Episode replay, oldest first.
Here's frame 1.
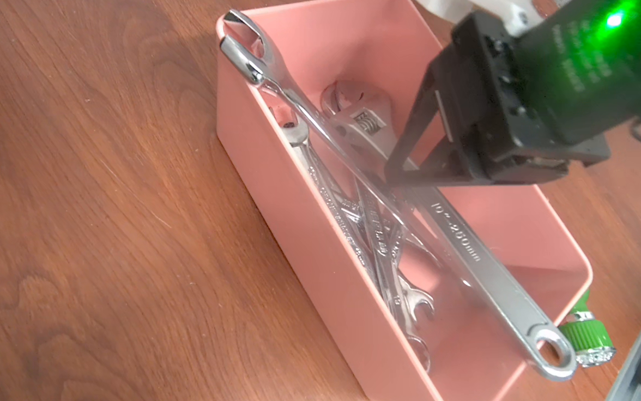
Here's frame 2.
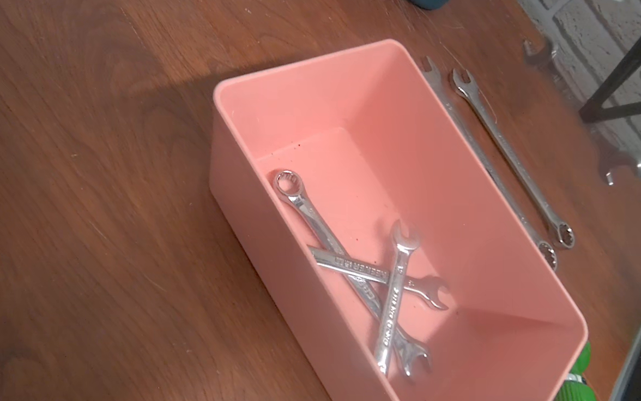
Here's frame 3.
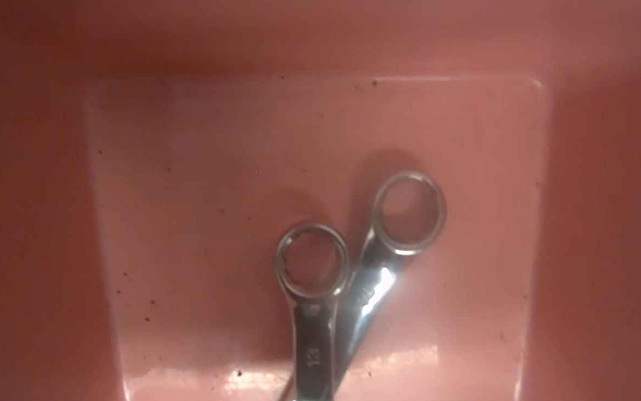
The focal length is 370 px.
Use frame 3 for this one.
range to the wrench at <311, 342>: 111mm
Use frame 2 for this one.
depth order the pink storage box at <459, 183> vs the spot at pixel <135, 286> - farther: The pink storage box at <459, 183>
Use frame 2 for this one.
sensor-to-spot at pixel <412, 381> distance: 257mm
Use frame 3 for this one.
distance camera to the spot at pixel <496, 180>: 115mm
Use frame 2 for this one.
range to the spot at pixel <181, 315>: 217mm
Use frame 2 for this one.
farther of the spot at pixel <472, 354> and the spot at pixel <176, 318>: The spot at pixel <472, 354>
